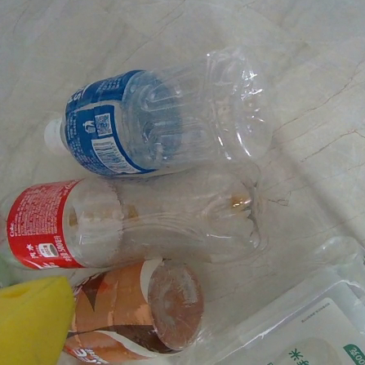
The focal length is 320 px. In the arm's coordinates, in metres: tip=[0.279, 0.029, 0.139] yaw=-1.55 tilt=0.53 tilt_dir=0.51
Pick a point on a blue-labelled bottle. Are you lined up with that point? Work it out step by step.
Blue-labelled bottle: pixel (157, 120)
Where the gripper would land: (281, 222)
Gap right in the image ≈ -0.057 m
Gap up in the image ≈ 0.062 m
Image right, in the arm's axes = (cos(yaw), sin(yaw)) = (cos(-1.55), sin(-1.55)) = (0.021, -1.000)
Image up, in the arm's axes = (-sin(yaw), cos(yaw)) = (1.000, 0.021)
Move = gap right × image right + gap up × image up = -0.057 × (0.021, -1.000) + 0.062 × (1.000, 0.021) = (0.061, 0.058) m
Goal = tip + move = (0.279, 0.029) + (0.061, 0.058) = (0.340, 0.087) m
Length of the move = √(0.061² + 0.058²) = 0.084 m
Lined up (within 0.02 m)? 0.084 ≥ 0.02, so no
